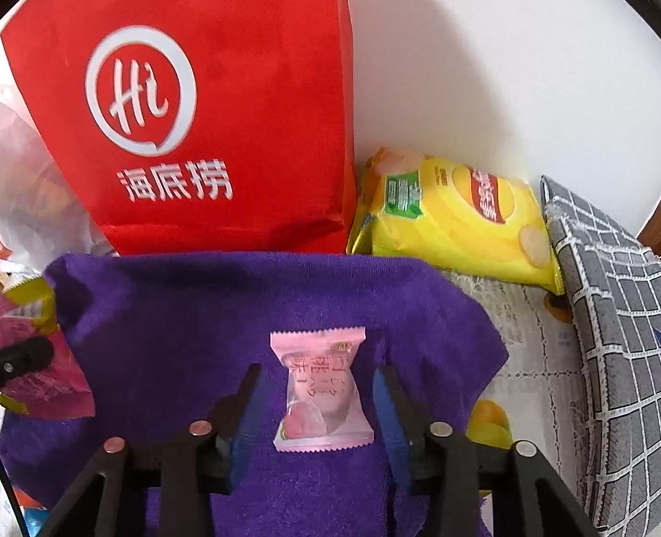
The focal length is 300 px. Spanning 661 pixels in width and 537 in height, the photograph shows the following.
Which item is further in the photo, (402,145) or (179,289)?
(402,145)

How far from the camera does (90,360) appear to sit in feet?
0.575

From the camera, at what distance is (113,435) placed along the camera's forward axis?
5.48 inches

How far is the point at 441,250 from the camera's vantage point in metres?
0.198

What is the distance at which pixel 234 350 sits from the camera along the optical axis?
0.181 metres

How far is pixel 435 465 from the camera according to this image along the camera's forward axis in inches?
2.43

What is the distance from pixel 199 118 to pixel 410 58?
0.574ft

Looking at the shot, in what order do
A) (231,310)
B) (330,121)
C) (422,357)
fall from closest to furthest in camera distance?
1. (330,121)
2. (422,357)
3. (231,310)

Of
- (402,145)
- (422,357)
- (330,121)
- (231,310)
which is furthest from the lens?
(402,145)

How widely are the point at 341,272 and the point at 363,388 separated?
0.072 meters

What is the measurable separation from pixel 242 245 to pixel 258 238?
1.6cm

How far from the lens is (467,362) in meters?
0.152

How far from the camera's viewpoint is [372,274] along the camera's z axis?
184 millimetres

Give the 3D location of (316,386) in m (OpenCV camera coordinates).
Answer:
(-0.007, 0.063, 0.150)

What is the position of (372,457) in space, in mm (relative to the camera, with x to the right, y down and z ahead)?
(23, 100, 133)

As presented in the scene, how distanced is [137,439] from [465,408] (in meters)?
0.206

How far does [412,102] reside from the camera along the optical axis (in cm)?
22.5

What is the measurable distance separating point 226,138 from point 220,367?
13.8 centimetres

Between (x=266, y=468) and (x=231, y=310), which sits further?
(x=231, y=310)

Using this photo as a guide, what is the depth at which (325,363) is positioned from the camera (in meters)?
0.156

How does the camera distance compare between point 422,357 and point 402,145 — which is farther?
point 402,145

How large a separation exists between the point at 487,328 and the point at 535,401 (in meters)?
0.068

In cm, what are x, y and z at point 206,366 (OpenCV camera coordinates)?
(-8.1, 6.3, 17.5)
